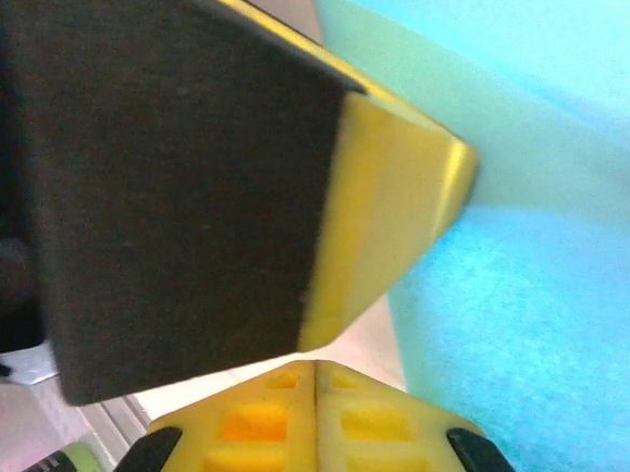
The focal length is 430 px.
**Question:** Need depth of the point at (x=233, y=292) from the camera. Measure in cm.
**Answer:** About 5.2 centimeters.

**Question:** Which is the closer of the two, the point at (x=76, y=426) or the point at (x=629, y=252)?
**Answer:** The point at (x=629, y=252).

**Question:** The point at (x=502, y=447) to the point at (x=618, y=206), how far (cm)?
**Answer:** About 5.4 centimeters.

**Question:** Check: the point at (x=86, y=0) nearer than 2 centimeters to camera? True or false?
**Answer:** False.

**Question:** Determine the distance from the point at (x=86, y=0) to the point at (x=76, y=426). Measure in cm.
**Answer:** About 29.4 centimeters.

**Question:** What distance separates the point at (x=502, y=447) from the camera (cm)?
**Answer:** About 8.9 centimeters.

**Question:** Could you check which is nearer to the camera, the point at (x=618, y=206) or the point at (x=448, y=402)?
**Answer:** The point at (x=618, y=206).

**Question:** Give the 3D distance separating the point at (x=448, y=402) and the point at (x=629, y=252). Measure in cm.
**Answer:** About 4.8 centimeters.

